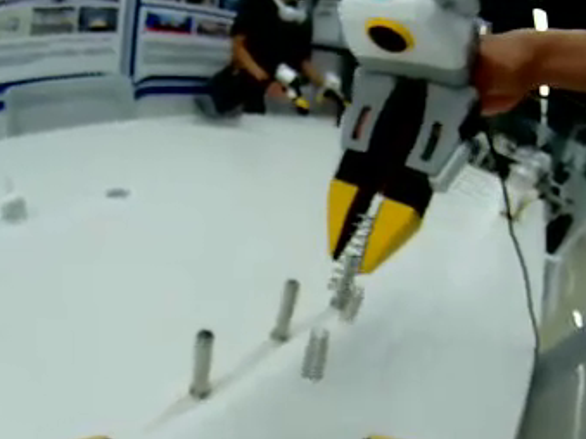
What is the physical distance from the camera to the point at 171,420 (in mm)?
206

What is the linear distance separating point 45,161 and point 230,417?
2.185 feet

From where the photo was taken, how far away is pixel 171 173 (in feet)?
2.114

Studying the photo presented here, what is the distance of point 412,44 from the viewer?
0.174m

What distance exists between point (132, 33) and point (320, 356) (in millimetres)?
2340

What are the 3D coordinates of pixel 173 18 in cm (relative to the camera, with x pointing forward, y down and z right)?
(212.3, -139.1, -73.0)

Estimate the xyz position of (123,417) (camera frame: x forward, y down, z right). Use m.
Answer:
(0.197, 0.130, -0.109)

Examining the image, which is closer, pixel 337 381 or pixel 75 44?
pixel 337 381

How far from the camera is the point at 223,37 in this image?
8.214ft

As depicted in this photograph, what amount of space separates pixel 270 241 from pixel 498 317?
1.064 feet

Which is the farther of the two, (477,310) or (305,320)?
(477,310)

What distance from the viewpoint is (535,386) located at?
337 millimetres

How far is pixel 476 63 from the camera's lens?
0.198 m

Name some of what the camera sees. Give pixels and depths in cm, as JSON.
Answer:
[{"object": "pin", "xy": [204, 363], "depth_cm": 21.6}]

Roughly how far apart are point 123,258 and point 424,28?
1.163 feet

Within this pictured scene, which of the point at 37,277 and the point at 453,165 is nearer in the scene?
the point at 453,165

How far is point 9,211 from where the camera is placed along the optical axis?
0.365 meters

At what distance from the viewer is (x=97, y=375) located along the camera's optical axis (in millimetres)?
222
